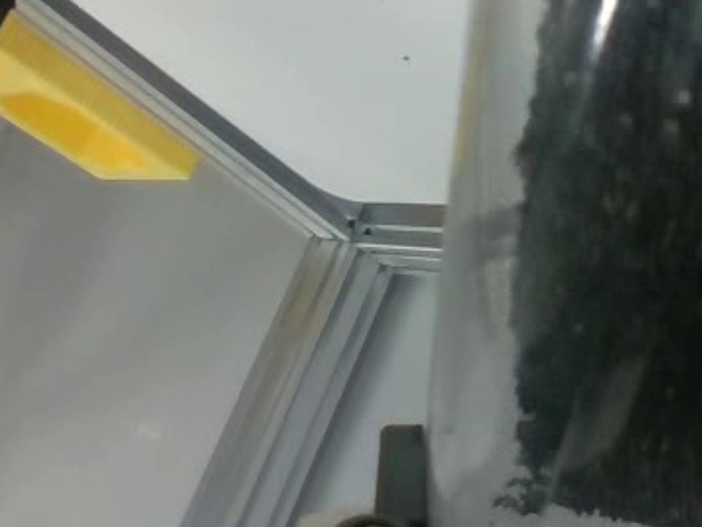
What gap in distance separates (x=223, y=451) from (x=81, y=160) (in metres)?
0.281

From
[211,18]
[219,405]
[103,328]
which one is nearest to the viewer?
[211,18]

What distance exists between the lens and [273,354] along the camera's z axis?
102.9cm

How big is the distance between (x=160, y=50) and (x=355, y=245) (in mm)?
366

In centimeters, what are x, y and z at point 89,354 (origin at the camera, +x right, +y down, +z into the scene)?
(-28.6, 10.0, 132.4)

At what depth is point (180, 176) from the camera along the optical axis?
3.235ft

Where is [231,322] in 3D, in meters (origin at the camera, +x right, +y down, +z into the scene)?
(-0.121, 0.060, 1.212)

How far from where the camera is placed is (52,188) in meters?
1.540

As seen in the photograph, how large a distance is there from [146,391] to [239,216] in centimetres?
21.0

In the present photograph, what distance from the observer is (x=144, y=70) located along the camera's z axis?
0.901 meters

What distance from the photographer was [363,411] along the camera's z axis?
1011mm

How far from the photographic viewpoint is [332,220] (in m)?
1.026

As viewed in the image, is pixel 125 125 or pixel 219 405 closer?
pixel 125 125

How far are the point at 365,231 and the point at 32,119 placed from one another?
0.294 metres

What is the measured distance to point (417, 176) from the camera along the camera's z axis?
0.729 metres

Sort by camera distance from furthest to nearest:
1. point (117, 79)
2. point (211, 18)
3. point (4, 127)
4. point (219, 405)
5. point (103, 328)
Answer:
point (4, 127) → point (103, 328) → point (219, 405) → point (117, 79) → point (211, 18)

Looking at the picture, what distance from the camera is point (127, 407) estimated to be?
4.081 feet

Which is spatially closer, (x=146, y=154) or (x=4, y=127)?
(x=146, y=154)

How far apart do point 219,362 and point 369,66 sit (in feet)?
2.062

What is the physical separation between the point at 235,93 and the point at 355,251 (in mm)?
338

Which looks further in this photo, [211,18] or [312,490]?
[312,490]

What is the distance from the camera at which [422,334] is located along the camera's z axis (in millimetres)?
1015

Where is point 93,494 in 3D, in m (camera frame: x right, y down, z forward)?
(-0.257, 0.231, 1.208)
